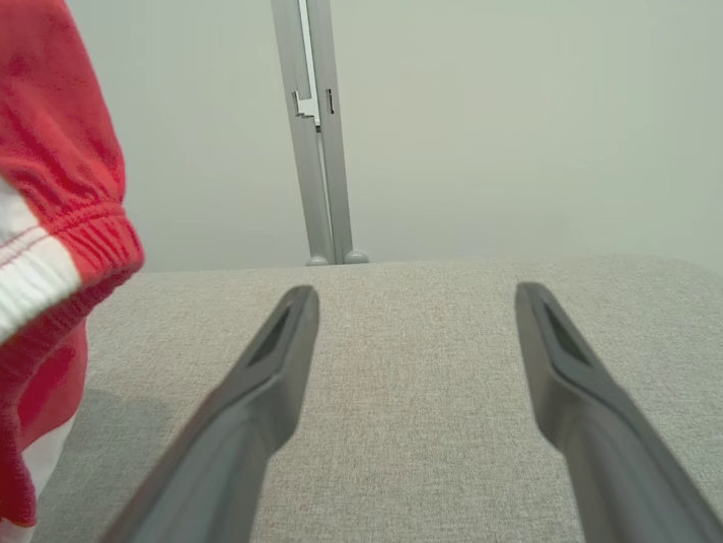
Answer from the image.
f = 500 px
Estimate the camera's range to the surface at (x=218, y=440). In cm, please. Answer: roughly 7.3 cm
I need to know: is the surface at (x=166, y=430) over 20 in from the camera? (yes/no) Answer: no
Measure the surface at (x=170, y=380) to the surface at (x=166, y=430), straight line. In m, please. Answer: roughly 0.044 m
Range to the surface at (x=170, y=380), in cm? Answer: roughly 32.3 cm
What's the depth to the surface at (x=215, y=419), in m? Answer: roughly 0.077 m
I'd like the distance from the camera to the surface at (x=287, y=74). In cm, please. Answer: roughly 62.9 cm
